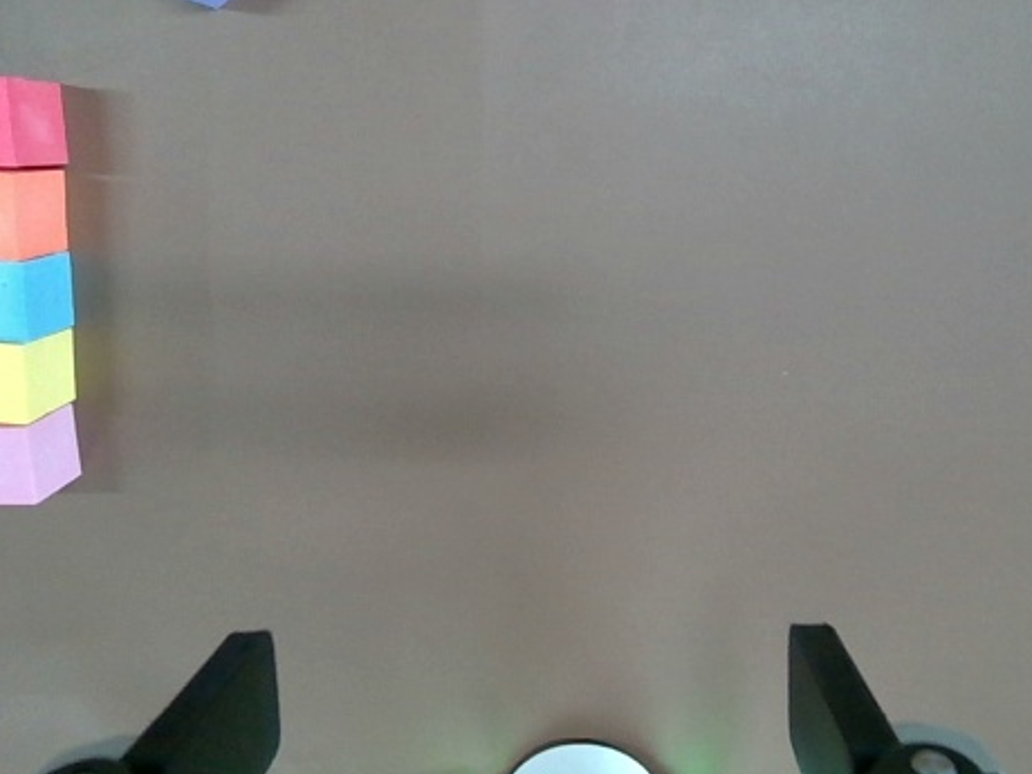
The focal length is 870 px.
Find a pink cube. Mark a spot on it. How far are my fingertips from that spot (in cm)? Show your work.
Where the fingertips would meet: pixel (533, 642), depth ≈ 16.4 cm
Pink cube: pixel (5, 467), depth ≈ 63.8 cm
Ahead = object depth - fingertip depth = 63.8 - 16.4 = 47.4 cm
Right of the fingertips ≈ -42.3 cm
Down from the fingertips ≈ 4.5 cm
Total distance = √(ahead² + right² + down²) = √(47.4² + (-42.3)² + 4.5²) = 63.7 cm
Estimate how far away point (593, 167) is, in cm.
64.6
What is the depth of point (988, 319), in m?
0.67
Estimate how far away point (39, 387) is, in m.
0.64
